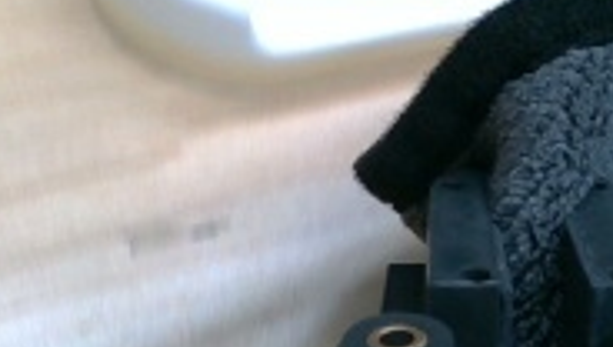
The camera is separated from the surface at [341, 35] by 170 millimeters.
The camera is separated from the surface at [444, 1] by 190 millimeters.
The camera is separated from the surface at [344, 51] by 174 millimeters.
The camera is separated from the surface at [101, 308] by 135 millimeters.
